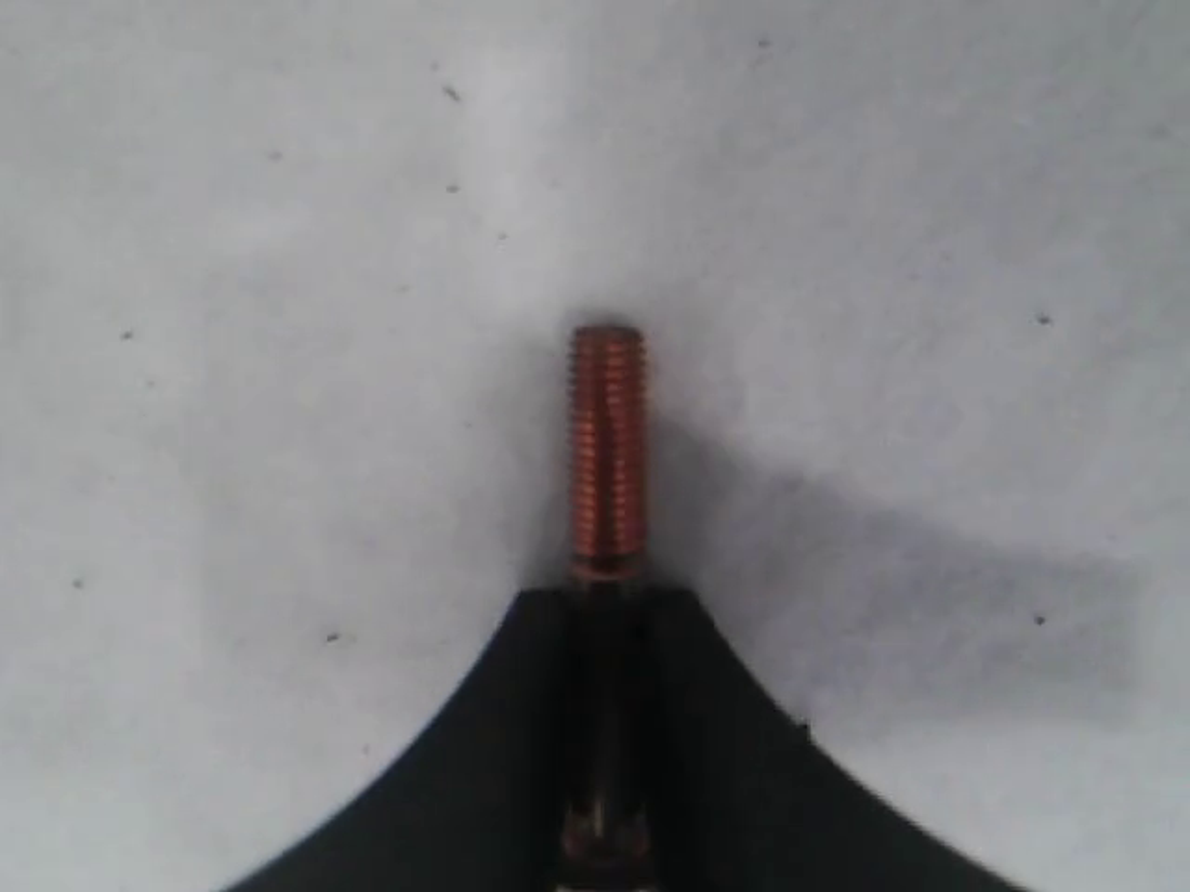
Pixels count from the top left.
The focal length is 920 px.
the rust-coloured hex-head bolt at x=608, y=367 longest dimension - 3.1 centimetres
